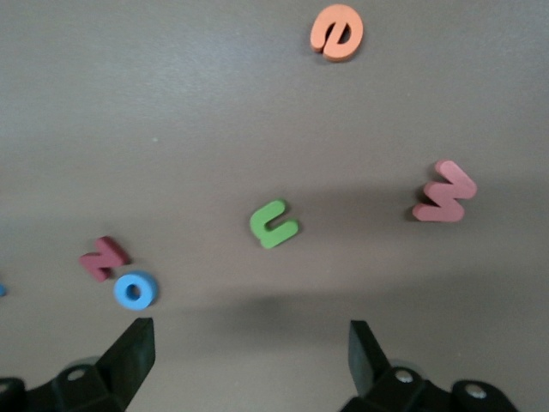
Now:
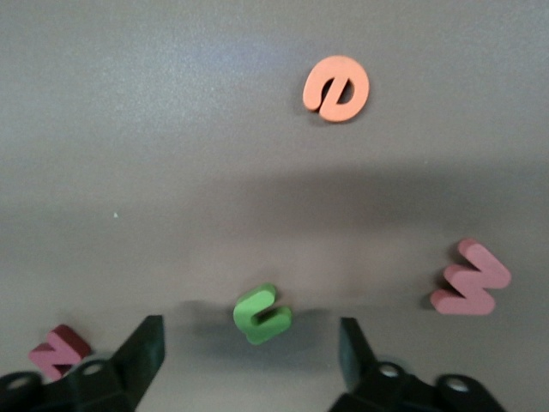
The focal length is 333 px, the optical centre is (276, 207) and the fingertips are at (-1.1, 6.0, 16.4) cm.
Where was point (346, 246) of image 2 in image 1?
[344, 167]
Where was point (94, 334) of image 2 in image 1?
[134, 243]
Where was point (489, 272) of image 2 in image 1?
[459, 184]
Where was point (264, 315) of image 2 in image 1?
[276, 224]
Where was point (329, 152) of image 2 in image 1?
[331, 86]
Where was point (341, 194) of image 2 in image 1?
[340, 122]
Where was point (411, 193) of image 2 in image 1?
[396, 121]
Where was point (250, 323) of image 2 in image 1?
[263, 229]
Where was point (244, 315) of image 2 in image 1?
[258, 222]
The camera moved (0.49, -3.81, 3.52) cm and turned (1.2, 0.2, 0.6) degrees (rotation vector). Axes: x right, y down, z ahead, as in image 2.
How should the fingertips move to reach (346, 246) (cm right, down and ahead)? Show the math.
Same point in image 1: (344, 167)
Lens distortion: small
Without the rotation = (344, 167) rotated by (-1.2, -0.2, -0.6) degrees = (342, 173)
Shift in y = 173 - 246 = -73 px
Pixels from centre = 173 - 207 = -34 px
Depth = (focal length * move down - pixels from centre * move ahead) / shift = (333 * (-3.81) - (-34) * 3.52) / (-73) = (-1268.73 - (-119.68)) / (-73) = -1149.05 / (-73) = 15.7 cm
Right of the camera = (x - centre x) * depth / focal length = (346 - 276) * 15.7 / 333 = 3.3 cm
Down from the camera = (y - centre y) * depth / focal length = (246 - 207) * 15.7 / 333 = 1.8 cm
From the fingertips = (right, down, depth) - fingertips = (3.3, 1.8, 15.7) - (-1.1, 6.0, 16.4) = (4.4, -4.2, -0.7) cm
Would the fingertips close on that exact spot? no
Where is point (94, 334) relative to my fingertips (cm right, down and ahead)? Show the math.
Same point in image 1: (134, 243)
Lens distortion: small
Without the rotation = (134, 243) rotated by (-1.2, -0.2, -0.6) degrees = (133, 252)
Shift in y = 252 - 334 = -82 px
Pixels from centre = 252 - 207 = 45 px
Depth = (focal length * move down - pixels from centre * move ahead) / shift = (333 * (-3.81) - 45 * 3.52) / (-82) = (-1268.73 - 158.4) / (-82) = -1427.13 / (-82) = 17.4 cm
Right of the camera = (x - centre x) * depth / focal length = (94 - 276) * 17.4 / 333 = -9.5 cm
Down from the camera = (y - centre y) * depth / focal length = (334 - 207) * 17.4 / 333 = 6.6 cm
From the fingertips = (right, down, depth) - fingertips = (-9.5, 6.6, 17.4) - (-1.1, 6.0, 16.4) = (-8.4, 0.6, 1.0) cm
Would the fingertips close on that exact spot? no
